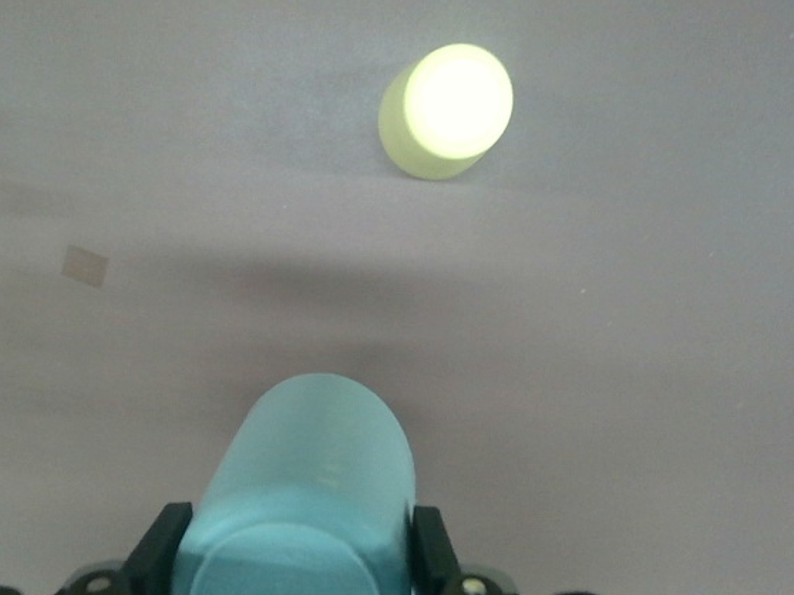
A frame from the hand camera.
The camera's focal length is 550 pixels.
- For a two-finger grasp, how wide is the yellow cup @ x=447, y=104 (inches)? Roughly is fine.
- ~2 inches
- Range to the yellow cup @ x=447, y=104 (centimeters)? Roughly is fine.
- ~28 centimeters
